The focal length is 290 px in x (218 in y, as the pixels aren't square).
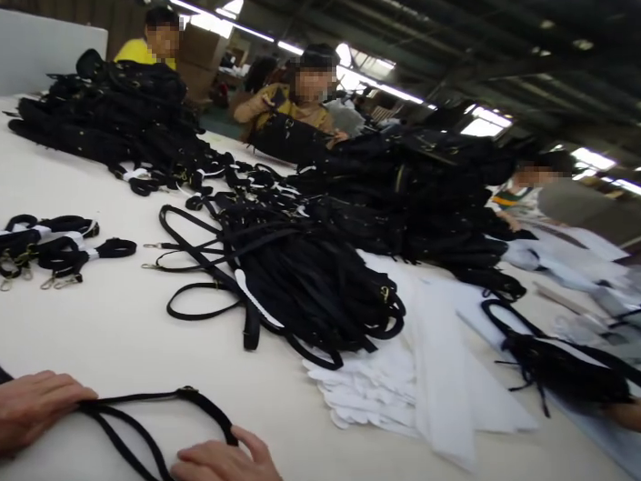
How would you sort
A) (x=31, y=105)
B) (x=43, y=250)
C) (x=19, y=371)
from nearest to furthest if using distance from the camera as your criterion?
(x=19, y=371) → (x=43, y=250) → (x=31, y=105)

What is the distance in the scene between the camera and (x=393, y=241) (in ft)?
3.37

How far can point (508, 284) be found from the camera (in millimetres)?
1266

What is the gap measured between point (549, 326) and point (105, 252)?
56.00 inches

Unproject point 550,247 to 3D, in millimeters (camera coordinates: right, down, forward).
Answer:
(1207, 79, 2129)

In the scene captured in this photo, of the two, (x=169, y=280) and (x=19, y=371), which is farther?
(x=169, y=280)

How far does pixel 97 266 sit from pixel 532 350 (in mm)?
1045

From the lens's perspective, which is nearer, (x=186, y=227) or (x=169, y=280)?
(x=169, y=280)

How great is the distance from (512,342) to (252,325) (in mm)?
753

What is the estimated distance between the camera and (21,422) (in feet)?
0.58

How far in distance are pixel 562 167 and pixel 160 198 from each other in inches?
94.34

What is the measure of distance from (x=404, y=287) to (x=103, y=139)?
100.4 cm

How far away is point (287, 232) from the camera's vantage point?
0.69m

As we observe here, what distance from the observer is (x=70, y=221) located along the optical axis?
18.31 inches

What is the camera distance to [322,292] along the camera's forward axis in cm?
57.1

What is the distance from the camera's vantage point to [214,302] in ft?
1.65

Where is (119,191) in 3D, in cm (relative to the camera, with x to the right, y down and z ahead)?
(-52.5, -18.3, 68.4)

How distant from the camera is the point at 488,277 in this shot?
124.9 centimetres

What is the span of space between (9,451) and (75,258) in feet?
1.20

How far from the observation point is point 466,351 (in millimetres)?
778

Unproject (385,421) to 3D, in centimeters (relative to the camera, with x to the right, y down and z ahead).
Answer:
(9.7, 36.8, 46.5)

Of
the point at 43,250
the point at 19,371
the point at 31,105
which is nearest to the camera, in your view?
the point at 19,371

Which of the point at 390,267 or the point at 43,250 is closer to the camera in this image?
the point at 43,250
